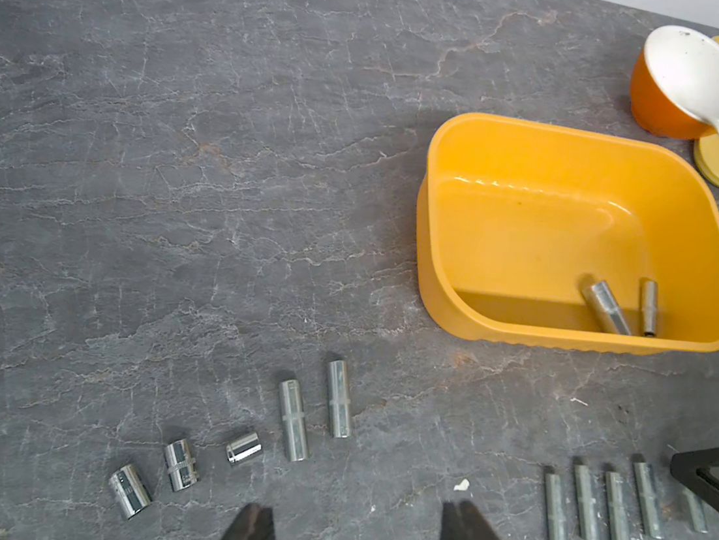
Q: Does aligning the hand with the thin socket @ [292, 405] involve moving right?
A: No
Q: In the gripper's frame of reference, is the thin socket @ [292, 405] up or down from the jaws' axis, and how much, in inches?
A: 4.6in down
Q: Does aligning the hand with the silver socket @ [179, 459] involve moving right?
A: No
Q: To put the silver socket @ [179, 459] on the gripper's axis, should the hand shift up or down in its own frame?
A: Down
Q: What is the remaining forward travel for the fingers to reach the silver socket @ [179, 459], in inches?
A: 4.9in
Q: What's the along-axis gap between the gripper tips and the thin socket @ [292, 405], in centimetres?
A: 16.0cm
